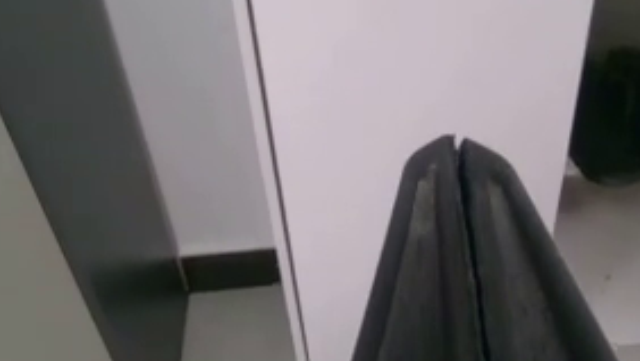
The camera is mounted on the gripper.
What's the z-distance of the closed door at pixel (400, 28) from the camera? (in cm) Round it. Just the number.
56
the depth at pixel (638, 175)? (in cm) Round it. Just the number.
72
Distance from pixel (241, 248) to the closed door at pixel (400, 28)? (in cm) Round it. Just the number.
61
